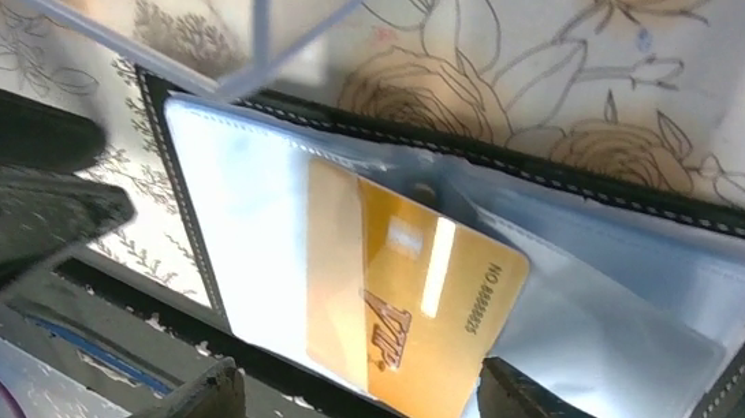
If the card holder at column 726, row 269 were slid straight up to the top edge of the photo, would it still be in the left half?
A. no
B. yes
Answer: A
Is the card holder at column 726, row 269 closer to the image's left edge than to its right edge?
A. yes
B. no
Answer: B
